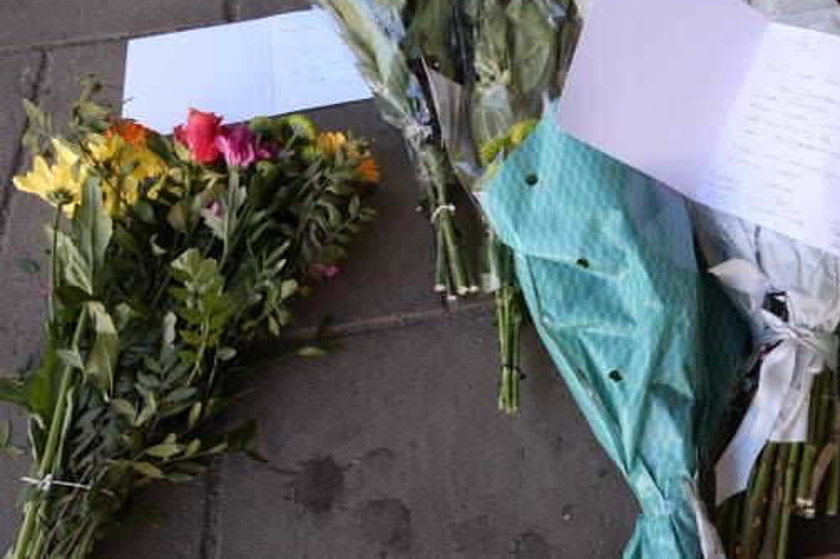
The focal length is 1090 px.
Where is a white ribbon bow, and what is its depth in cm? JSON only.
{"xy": [772, 377], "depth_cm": 81.3}
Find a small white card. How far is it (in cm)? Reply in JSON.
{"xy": [752, 107], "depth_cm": 80.7}
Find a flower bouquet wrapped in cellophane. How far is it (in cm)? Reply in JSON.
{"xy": [504, 61], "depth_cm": 91.0}
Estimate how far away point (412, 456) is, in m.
0.910
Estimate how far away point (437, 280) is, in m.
0.968
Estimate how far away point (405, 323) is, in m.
0.977
